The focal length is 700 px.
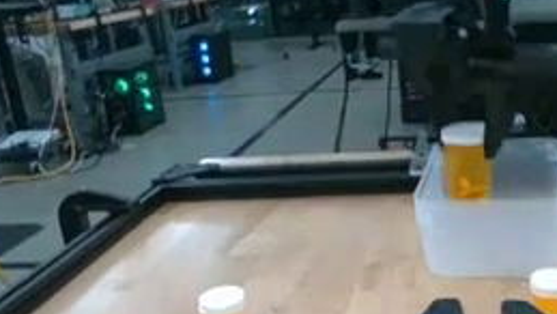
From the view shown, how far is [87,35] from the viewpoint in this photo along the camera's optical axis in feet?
15.95

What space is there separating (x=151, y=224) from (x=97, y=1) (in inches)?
159.62

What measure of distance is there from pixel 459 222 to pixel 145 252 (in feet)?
1.02

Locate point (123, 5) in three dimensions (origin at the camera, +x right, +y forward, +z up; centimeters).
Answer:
(-93.4, 473.0, 93.7)

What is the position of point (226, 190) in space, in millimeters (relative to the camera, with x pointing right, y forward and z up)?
(-54, 803, -38)

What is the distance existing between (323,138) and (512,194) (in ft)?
10.34

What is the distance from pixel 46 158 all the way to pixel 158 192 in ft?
12.57

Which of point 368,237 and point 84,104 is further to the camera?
point 84,104

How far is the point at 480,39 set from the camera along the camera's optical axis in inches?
20.70

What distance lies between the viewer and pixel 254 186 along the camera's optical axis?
2.604 feet

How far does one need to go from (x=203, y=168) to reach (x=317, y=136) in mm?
2923

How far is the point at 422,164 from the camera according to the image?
75.4 centimetres

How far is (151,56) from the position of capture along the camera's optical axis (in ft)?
16.05

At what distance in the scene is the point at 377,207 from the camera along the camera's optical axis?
0.71m

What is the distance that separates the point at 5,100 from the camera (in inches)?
171.17

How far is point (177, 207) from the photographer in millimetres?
794

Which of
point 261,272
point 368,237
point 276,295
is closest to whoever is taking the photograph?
point 276,295

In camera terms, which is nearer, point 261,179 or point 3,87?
point 261,179

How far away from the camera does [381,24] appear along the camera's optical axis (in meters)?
1.18

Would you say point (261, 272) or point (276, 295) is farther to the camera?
point (261, 272)

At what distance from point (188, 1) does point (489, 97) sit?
4707 millimetres

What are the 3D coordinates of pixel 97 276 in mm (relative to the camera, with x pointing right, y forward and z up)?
(-152, 638, -105)

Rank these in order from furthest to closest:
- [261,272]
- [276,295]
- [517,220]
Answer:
[261,272]
[276,295]
[517,220]
